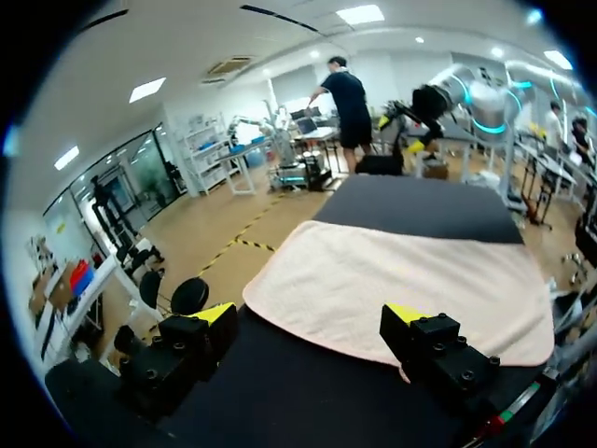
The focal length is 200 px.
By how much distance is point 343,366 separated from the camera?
0.25 meters

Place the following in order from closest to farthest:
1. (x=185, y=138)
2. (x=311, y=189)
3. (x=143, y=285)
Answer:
(x=143, y=285) < (x=311, y=189) < (x=185, y=138)

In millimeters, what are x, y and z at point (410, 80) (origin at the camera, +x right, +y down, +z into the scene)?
(2126, -3062, 2726)

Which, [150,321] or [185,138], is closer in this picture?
[150,321]

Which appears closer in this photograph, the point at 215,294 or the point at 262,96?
the point at 215,294

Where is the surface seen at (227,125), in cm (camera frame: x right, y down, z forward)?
(-172.4, -229.4, 361.2)

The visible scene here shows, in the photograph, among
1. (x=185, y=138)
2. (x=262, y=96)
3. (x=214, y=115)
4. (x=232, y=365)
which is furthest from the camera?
(x=262, y=96)

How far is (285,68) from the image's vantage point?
3288mm

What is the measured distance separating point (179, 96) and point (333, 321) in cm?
440.6

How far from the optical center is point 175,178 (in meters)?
4.00

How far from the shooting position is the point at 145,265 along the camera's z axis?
1.81 m

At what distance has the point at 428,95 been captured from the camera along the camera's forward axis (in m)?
0.31

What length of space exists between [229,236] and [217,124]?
9.309ft

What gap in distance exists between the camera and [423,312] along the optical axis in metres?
0.28

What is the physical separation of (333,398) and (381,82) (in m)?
4.64

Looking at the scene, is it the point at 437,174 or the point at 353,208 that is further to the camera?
the point at 437,174

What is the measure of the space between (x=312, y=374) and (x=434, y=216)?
19.98 inches

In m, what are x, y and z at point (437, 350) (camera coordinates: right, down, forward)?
(0.050, 0.046, 0.053)

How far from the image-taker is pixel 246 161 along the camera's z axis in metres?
4.17

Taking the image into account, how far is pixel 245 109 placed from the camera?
3.85 meters

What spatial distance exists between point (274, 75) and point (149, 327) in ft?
16.76

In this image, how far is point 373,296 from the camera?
1.115 feet

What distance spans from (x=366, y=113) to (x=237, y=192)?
2.30 meters
